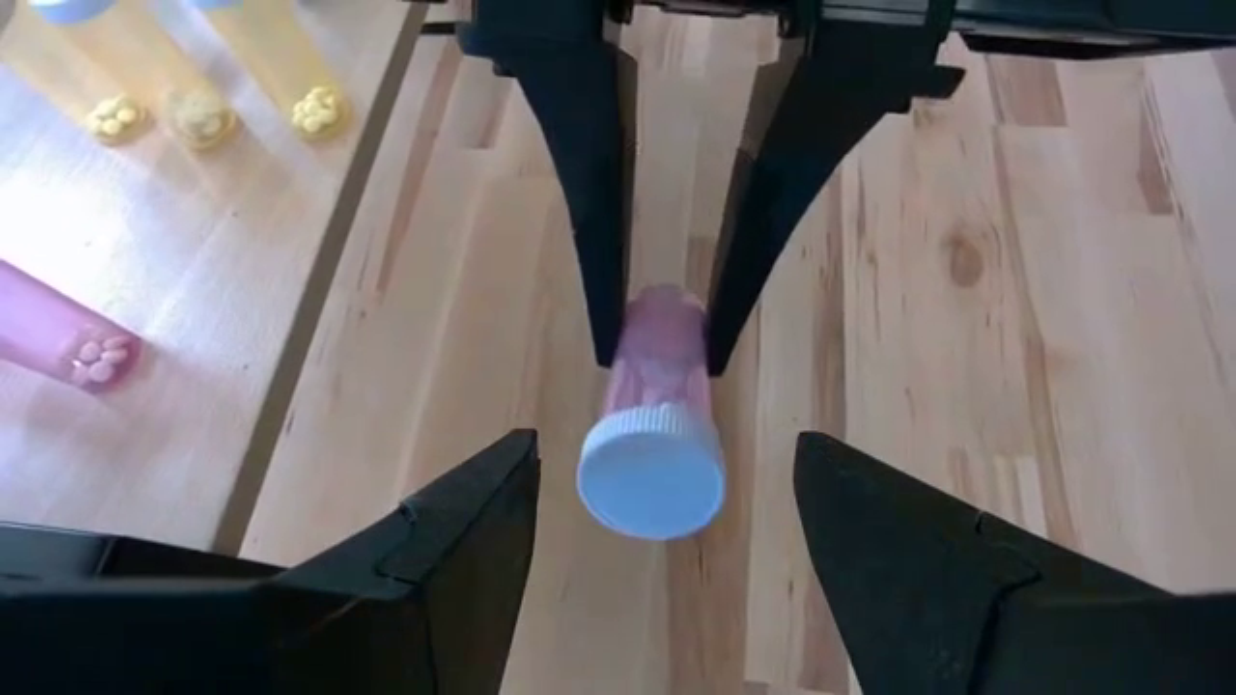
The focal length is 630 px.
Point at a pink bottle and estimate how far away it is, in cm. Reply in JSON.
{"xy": [62, 340], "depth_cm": 18.1}
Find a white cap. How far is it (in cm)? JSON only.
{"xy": [667, 502], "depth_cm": 11.8}
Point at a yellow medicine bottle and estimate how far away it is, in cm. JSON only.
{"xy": [263, 35], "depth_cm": 20.4}
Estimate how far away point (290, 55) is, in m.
0.22
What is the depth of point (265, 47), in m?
0.21
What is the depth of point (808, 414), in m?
0.32
